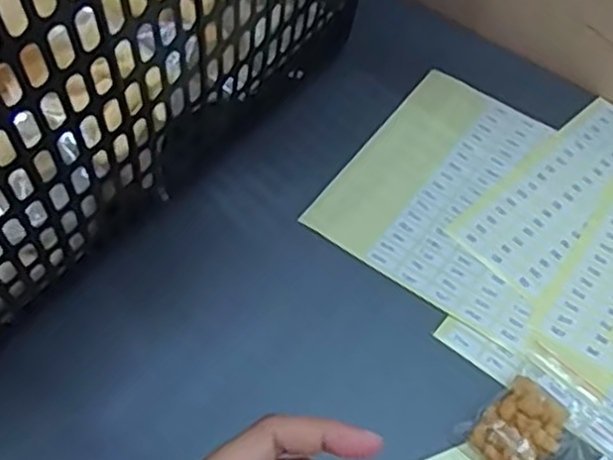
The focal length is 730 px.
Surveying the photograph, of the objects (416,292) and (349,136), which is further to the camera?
(349,136)

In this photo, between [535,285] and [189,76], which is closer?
[189,76]

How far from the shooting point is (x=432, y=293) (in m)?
0.438

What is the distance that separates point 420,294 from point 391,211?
0.202 feet

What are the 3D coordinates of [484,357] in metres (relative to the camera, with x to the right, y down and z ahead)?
(0.102, 0.073, 0.413)

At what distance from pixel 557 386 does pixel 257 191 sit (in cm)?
21.9

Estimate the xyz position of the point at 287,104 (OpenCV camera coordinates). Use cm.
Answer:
(-1.3, -8.8, 51.2)

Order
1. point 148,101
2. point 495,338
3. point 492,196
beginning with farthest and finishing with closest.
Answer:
point 492,196 → point 495,338 → point 148,101

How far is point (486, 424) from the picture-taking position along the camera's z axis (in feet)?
1.243

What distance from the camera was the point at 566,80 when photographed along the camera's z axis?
531mm

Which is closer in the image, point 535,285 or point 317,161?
point 535,285

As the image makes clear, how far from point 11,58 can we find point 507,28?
37.1 centimetres

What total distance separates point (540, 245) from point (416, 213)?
0.080 m

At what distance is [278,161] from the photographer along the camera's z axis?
0.488 meters

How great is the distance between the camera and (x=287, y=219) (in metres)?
0.471

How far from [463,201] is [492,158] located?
42 mm

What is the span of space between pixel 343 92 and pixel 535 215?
0.162 m

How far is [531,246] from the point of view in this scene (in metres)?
0.453

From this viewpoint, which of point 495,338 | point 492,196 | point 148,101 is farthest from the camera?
point 492,196

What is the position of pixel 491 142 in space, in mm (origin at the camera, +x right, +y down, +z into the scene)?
(127, -60, 499)

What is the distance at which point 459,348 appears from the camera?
16.46 inches

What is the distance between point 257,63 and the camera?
42.7 centimetres

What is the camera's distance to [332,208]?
0.474 m
